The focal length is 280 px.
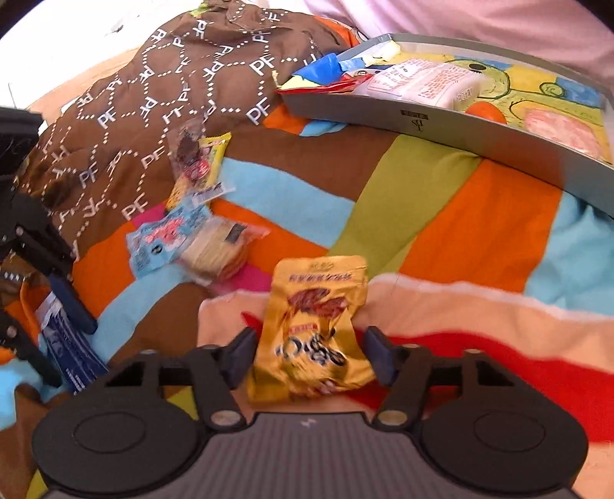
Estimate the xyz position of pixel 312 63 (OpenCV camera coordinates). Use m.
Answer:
(0.003, -0.249, 0.286)

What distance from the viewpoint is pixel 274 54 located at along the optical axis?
29.7 centimetres

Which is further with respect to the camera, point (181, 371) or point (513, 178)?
point (513, 178)

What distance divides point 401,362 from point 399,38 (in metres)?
0.466

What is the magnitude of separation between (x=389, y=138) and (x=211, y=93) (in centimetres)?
24.0

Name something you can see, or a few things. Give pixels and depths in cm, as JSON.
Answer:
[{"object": "yellow snack pouch", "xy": [313, 330], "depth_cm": 12.7}, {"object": "tray", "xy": [441, 119], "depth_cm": 16.8}, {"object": "patchwork blanket", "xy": [453, 238], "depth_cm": 16.1}]

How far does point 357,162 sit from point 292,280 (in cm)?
12.2

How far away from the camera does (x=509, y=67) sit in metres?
0.233

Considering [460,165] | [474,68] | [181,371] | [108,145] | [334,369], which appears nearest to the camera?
[181,371]

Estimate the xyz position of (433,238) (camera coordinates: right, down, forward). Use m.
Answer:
(0.078, -0.017, 0.167)

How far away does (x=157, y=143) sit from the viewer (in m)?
0.296

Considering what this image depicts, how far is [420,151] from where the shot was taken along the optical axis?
0.633 feet

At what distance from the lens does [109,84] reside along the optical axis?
313 millimetres

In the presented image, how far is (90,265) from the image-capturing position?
0.705ft

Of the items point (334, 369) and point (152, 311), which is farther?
point (152, 311)

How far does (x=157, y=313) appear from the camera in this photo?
173 millimetres

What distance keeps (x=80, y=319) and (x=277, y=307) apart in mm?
169

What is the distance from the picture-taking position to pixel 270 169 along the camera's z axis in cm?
24.8
